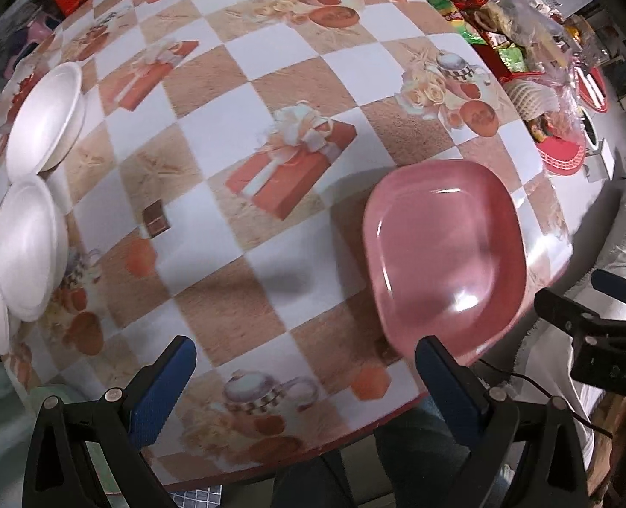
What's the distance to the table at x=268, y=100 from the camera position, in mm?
About 174 mm from the camera.

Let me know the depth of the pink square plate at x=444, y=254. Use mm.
I'd say 185 mm.

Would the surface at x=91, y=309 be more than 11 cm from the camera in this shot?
Yes.

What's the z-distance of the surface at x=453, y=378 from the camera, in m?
About 0.069 m.

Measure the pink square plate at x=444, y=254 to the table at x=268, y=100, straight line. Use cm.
Roughly 17.8 cm in a straight line.

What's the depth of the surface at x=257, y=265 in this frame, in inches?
It's about 6.9 in away.

